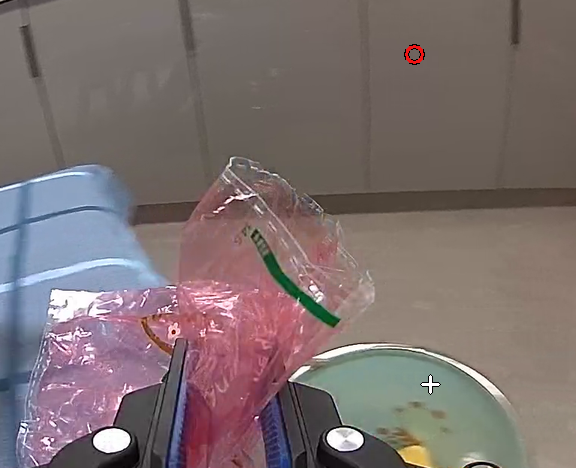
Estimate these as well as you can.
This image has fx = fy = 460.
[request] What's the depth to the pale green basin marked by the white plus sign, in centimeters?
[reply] About 36.8 centimetres.
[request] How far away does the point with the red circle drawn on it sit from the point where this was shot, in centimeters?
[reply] About 107.6 centimetres.
